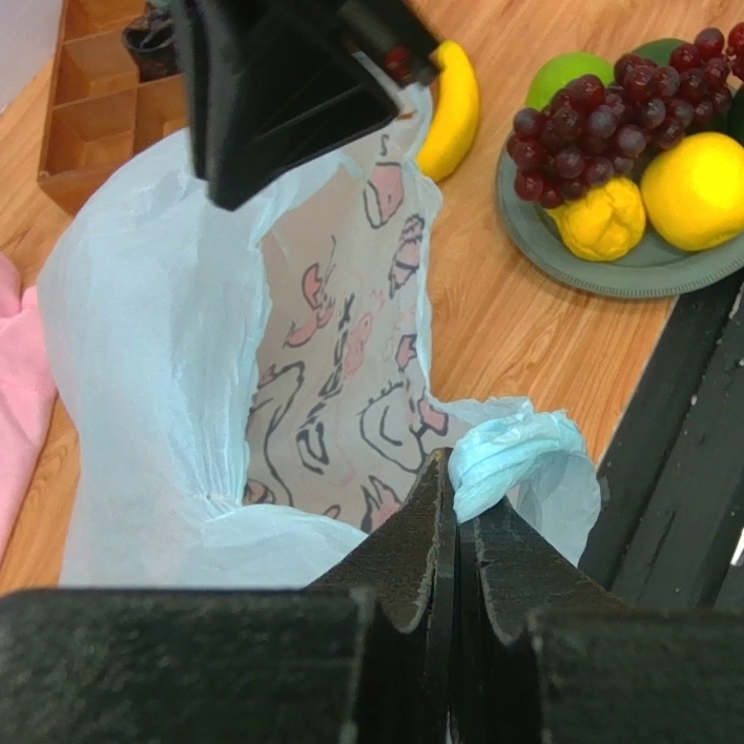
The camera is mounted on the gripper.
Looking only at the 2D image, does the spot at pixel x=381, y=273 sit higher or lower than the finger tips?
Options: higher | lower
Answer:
higher
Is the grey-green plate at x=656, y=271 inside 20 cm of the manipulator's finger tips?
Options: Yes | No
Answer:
No
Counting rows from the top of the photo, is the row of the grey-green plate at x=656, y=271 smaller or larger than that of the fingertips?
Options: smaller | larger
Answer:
smaller
